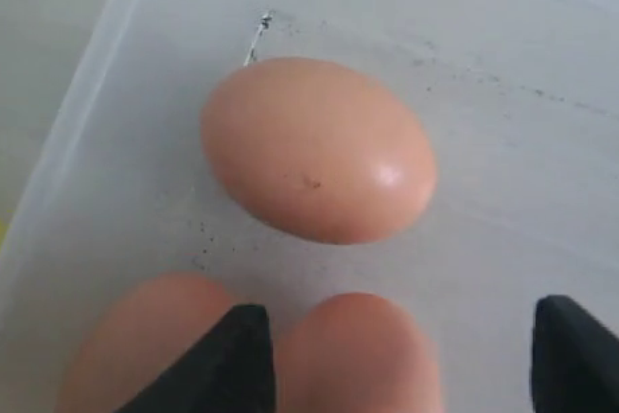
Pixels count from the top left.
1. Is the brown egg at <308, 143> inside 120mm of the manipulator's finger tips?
yes
